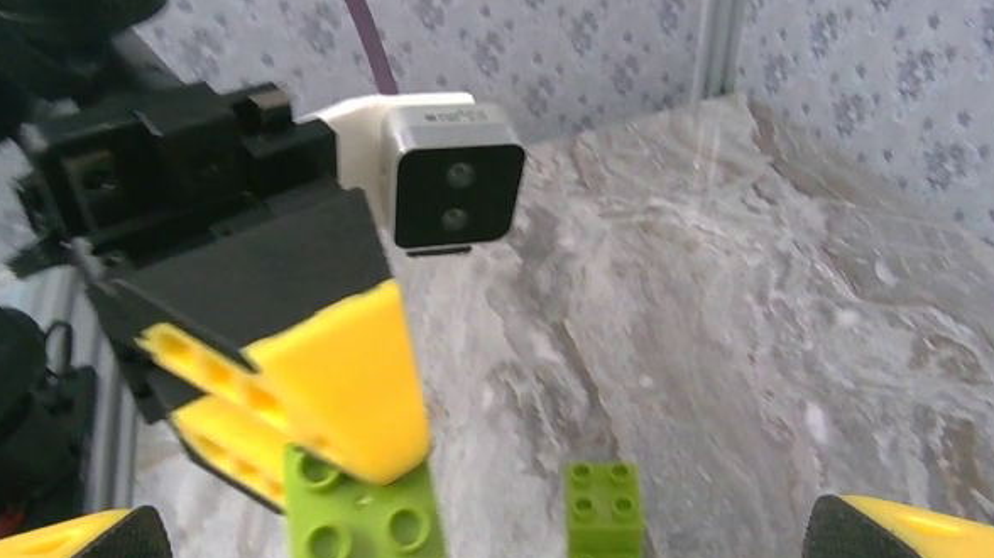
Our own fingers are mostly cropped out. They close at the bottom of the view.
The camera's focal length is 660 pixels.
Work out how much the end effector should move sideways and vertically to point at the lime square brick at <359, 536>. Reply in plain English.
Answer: Move 3 centimeters to the left and 3 centimeters down to align with the lime square brick at <359, 536>.
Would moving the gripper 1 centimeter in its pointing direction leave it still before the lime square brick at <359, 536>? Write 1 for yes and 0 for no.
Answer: 1
